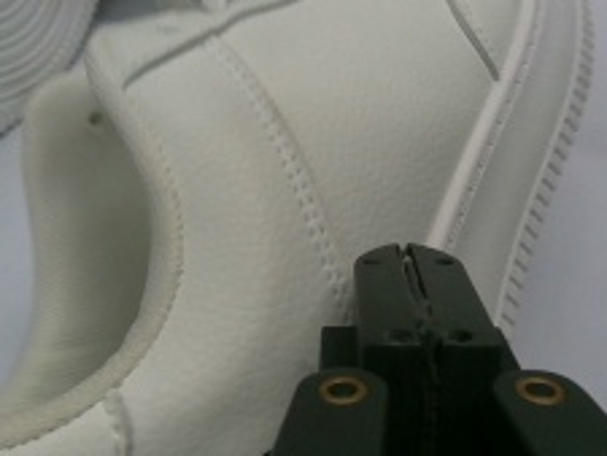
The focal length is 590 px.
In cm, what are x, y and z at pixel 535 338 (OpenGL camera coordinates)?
(8.3, -3.9, -20.1)

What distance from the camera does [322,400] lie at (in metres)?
0.069

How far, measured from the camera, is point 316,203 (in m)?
0.123

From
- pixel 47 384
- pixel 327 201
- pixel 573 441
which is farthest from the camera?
pixel 47 384

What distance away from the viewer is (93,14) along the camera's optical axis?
322 millimetres

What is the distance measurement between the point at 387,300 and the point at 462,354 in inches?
0.66

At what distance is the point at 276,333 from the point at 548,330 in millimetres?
131

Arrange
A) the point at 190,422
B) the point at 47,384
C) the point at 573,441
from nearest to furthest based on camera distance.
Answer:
the point at 573,441, the point at 190,422, the point at 47,384

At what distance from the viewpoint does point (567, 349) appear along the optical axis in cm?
19.7

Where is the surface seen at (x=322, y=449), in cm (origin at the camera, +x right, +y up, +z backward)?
(0.2, -2.3, -6.0)

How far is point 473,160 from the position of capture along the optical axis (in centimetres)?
13.9

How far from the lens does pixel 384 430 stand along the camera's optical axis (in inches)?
2.49

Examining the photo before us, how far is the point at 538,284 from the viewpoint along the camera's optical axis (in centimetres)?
21.3

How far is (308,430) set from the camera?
0.064 m

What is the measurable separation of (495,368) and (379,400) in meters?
0.018

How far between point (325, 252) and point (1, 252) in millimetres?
166

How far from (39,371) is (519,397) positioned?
0.167 m

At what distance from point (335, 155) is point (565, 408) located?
77mm

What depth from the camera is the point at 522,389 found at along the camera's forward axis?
0.226 feet

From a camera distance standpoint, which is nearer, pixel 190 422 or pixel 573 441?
pixel 573 441

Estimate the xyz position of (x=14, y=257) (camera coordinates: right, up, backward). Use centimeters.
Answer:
(-10.9, -1.2, -23.3)

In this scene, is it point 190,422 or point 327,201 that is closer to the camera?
point 190,422
